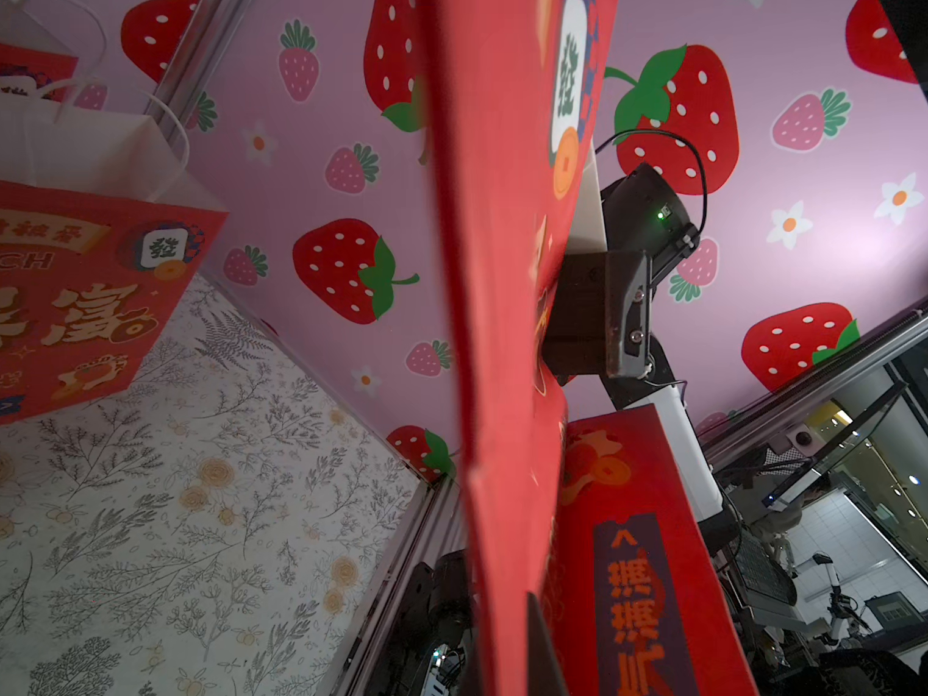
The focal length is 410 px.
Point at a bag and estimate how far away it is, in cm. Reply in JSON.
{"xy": [88, 223], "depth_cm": 29.9}
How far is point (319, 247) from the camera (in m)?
0.693
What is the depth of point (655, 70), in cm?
54.4
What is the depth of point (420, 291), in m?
0.698
